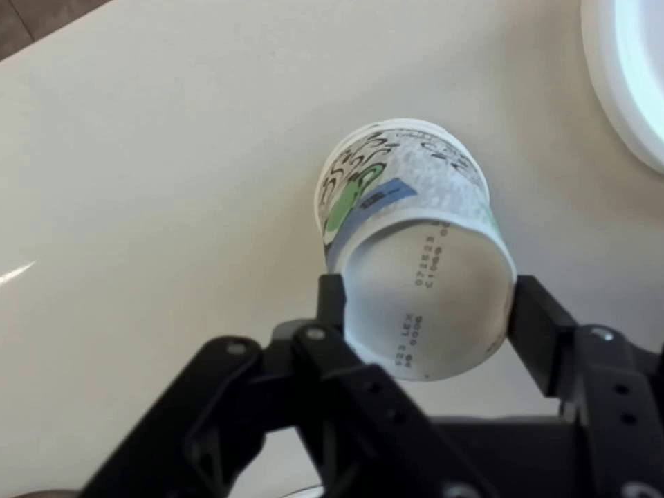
> What distance is the point at (523, 200) from the camera at?
Options: 141 mm | 291 mm
291 mm
> For this image, determine the depth of the upside-down white swirly paper cup at (415, 256).
Options: 111 mm | 79 mm | 220 mm | 156 mm
156 mm
> the depth at the point at (413, 366)?
Options: 168 mm | 86 mm | 44 mm | 327 mm
168 mm
> the depth at the point at (51, 53)?
Options: 161 mm | 270 mm | 452 mm | 96 mm
270 mm
> Which of the point at (447, 308) and the point at (357, 151) is at the front, depth-wise?
Options: the point at (357, 151) | the point at (447, 308)
the point at (447, 308)
> Depth reading at the point at (14, 102)?
Options: 537 mm | 1032 mm | 280 mm | 146 mm
280 mm
